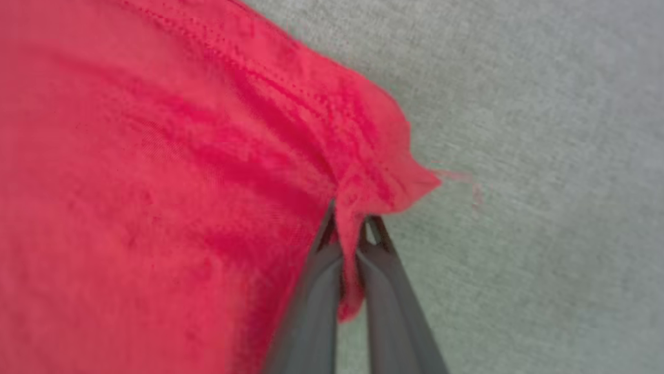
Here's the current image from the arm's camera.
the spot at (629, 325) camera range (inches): 5.1
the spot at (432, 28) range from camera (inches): 4.6
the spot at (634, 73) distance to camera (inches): 4.9
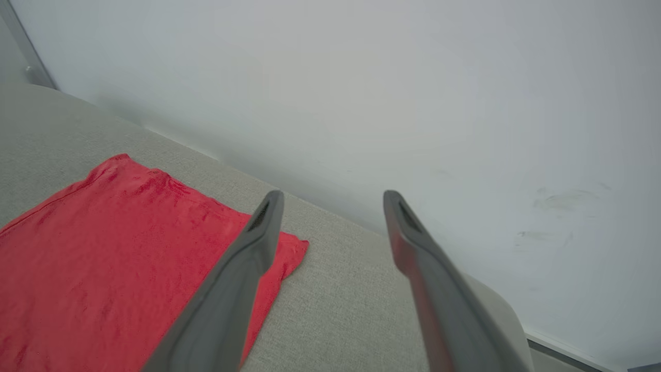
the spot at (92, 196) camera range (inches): 13.3
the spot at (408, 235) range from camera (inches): 3.3
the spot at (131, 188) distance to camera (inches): 14.3
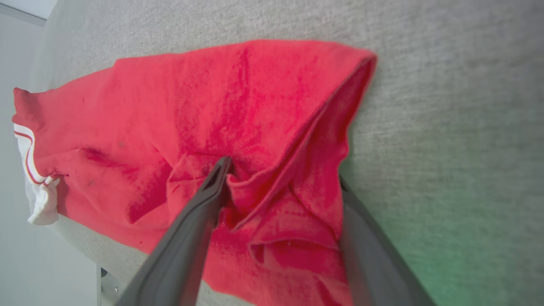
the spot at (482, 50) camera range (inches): 2.4
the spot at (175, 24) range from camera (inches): 4.9
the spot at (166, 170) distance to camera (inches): 5.6
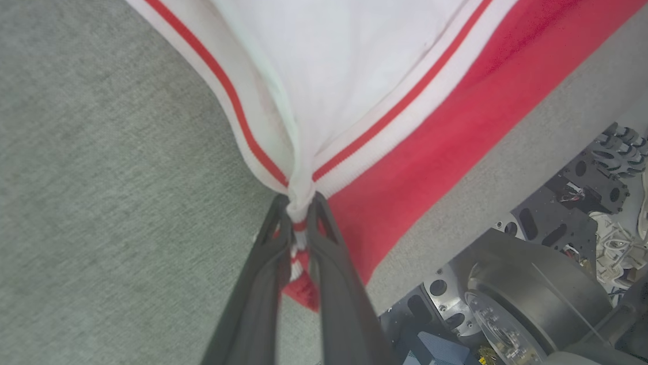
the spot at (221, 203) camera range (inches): 4.4
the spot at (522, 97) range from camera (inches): 5.2
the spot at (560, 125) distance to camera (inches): 5.8
